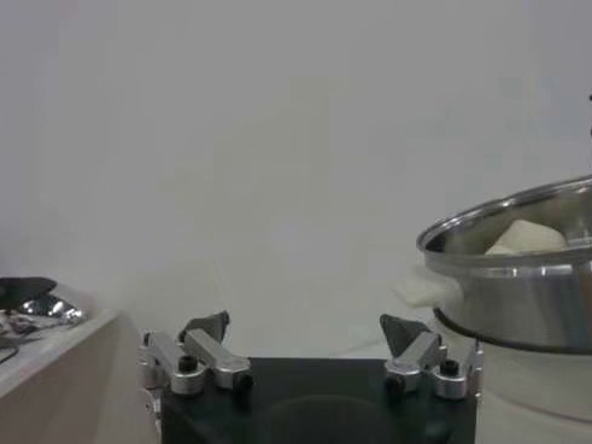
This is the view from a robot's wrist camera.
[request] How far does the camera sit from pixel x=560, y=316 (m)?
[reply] 0.271 metres.
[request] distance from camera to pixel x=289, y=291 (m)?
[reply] 0.714 metres.
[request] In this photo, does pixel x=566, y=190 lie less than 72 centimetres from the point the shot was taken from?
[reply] Yes.
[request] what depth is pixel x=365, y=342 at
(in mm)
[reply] 715 millimetres.
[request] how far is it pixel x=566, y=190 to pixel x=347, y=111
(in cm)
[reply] 34.8 centimetres.
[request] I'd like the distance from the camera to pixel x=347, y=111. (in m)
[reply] 0.681 metres.
